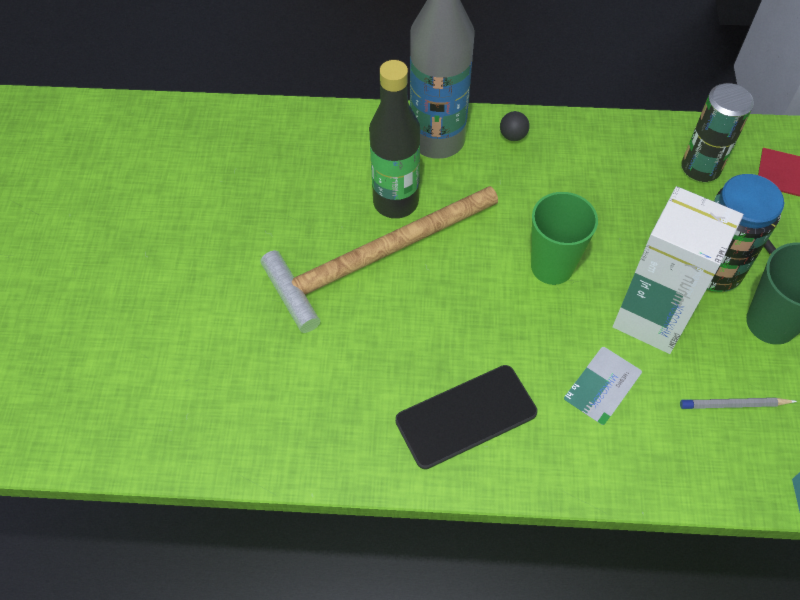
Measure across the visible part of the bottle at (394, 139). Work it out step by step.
Actual size ≈ 5.7 cm
Endpoints: (370, 139), (419, 139)
Size in the image = 419 − 370 = 49 px
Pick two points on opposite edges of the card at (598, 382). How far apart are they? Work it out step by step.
Actual size ≈ 5.4 cm
Endpoints: (583, 371), (622, 399)
Size in the image = √((622 − 583)² + (399 − 371)²) = 48 px
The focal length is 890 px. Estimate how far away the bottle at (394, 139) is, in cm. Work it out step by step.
Distance = focal length × actual size ÷ size in the image = 890 × 5.7 ÷ 49 = 103.5 cm
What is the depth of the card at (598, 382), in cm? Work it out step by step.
Distance = focal length × actual size ÷ size in the image = 890 × 5.4 ÷ 48 = 100.1 cm
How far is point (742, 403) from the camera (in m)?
0.995
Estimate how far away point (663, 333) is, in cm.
101.2
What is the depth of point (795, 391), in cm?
101.3
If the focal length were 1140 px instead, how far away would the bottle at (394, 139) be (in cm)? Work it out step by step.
Distance = focal length × actual size ÷ size in the image = 1140 × 5.7 ÷ 49 = 132.6 cm
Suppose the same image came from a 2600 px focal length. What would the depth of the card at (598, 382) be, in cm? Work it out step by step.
Distance = focal length × actual size ÷ size in the image = 2600 × 5.4 ÷ 48 = 292.5 cm
